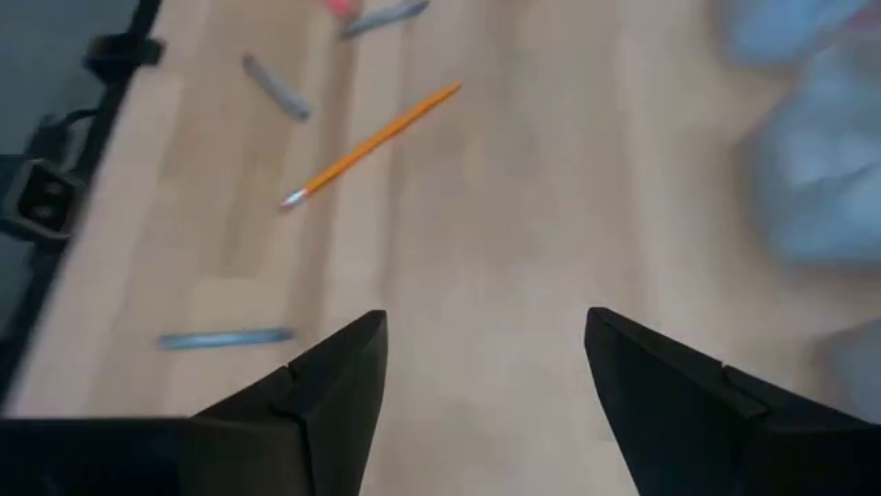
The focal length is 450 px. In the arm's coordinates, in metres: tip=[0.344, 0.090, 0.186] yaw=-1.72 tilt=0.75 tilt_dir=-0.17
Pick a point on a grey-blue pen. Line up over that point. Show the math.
Grey-blue pen: pixel (212, 339)
Spot straight below the gripper: (454, 394)
Offset right in the picture: about -0.160 m
Offset up in the picture: about 0.034 m
Picture right, in the arm's axes = (cos(yaw), sin(yaw)) = (cos(-1.72), sin(-1.72)) = (-0.149, -0.989)
Picture up, in the arm's axes = (-sin(yaw), cos(yaw)) = (0.989, -0.149)
Move = offset right * picture right + offset up * picture up = -0.160 * (-0.149, -0.989) + 0.034 * (0.989, -0.149) = (0.057, 0.153) m
New position = tip + move = (0.344, 0.090) + (0.057, 0.153) = (0.401, 0.243) m
Distance to move = sqrt(0.057^2 + 0.153^2) = 0.163 m
Lined up before moving (within 0.02 m)? 0.163 >= 0.02, so no
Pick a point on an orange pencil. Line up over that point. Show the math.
Orange pencil: pixel (402, 123)
Spot straight below the gripper: (454, 394)
Offset right in the picture: about -0.041 m
Offset up in the picture: about 0.209 m
Picture right, in the arm's axes = (cos(yaw), sin(yaw)) = (cos(-1.72), sin(-1.72)) = (-0.149, -0.989)
Picture up, in the arm's axes = (-sin(yaw), cos(yaw)) = (0.989, -0.149)
Move = offset right * picture right + offset up * picture up = -0.041 * (-0.149, -0.989) + 0.209 * (0.989, -0.149) = (0.213, 0.009) m
New position = tip + move = (0.344, 0.090) + (0.213, 0.009) = (0.557, 0.099) m
Distance to move = sqrt(0.213^2 + 0.009^2) = 0.213 m
Lined up before moving (within 0.02 m)? 0.213 >= 0.02, so no
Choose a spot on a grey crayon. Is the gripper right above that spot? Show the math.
Grey crayon: pixel (292, 102)
Spot straight below the gripper: (454, 394)
Offset right in the picture: about -0.131 m
Offset up in the picture: about 0.226 m
Picture right, in the arm's axes = (cos(yaw), sin(yaw)) = (cos(-1.72), sin(-1.72)) = (-0.149, -0.989)
Picture up, in the arm's axes = (-sin(yaw), cos(yaw)) = (0.989, -0.149)
Move = offset right * picture right + offset up * picture up = -0.131 * (-0.149, -0.989) + 0.226 * (0.989, -0.149) = (0.243, 0.096) m
New position = tip + move = (0.344, 0.090) + (0.243, 0.096) = (0.587, 0.186) m
Distance to move = sqrt(0.243^2 + 0.096^2) = 0.261 m
Lined up (within 0.02 m)? 0.261 >= 0.02, so no
